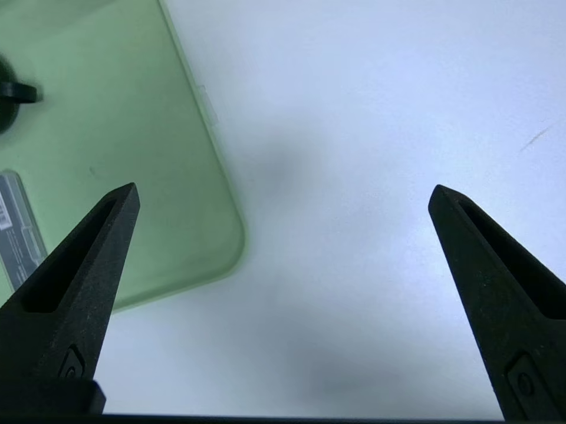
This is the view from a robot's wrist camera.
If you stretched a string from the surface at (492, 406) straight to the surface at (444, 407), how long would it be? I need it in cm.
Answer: 3 cm
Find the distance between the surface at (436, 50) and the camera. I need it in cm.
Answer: 26 cm
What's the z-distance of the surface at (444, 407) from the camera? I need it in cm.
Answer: 29 cm
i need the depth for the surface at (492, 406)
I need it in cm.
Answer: 28 cm
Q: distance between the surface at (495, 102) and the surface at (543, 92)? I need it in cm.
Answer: 3 cm
